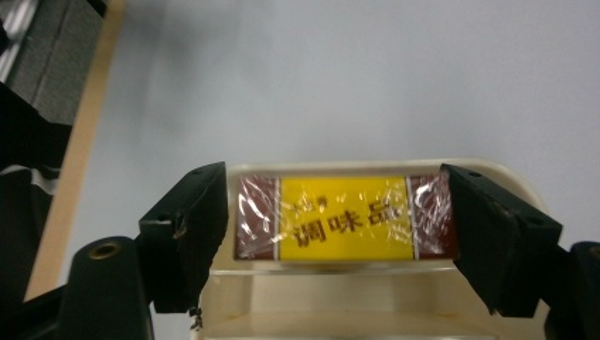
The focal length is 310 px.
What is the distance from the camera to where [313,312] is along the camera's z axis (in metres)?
0.192

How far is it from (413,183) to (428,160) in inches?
6.04

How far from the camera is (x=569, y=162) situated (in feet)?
0.715

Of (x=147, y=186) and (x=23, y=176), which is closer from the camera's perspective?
(x=147, y=186)

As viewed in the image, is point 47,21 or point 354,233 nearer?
point 354,233

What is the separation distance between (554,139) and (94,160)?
0.341 meters

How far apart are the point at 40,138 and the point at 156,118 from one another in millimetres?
246

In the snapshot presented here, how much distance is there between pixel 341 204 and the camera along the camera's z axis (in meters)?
0.083

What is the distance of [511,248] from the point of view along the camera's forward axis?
0.063m

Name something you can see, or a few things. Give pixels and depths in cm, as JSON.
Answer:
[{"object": "small red-and-yellow box", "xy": [344, 217], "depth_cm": 8.2}]

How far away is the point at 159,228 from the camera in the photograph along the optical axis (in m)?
0.066

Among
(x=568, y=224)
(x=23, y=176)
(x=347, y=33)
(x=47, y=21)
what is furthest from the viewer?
(x=47, y=21)

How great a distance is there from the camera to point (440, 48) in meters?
0.251

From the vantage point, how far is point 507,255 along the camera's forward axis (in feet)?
0.210

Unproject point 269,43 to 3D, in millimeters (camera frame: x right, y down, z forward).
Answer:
(-25, -106, 258)

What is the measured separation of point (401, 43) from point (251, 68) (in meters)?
0.126

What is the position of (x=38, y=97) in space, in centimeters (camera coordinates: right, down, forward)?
(-79.1, -22.0, 92.6)

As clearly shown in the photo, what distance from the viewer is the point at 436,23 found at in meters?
0.260
